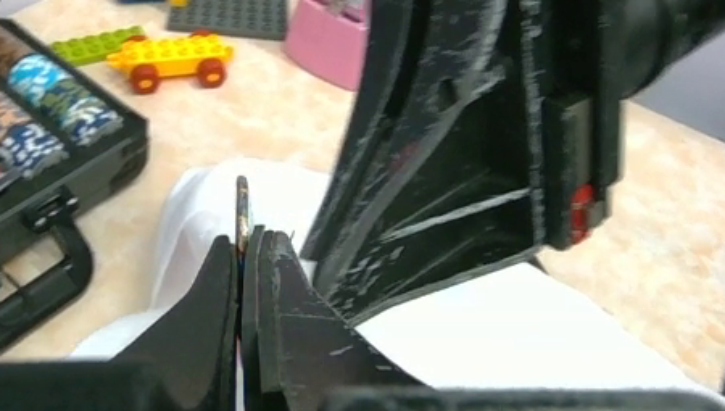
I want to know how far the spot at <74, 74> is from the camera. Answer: 21.2 in
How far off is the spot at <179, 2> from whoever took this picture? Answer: 28.2 in
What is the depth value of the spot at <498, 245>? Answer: 8.9 in
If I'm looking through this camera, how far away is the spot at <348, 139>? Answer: 8.4 in
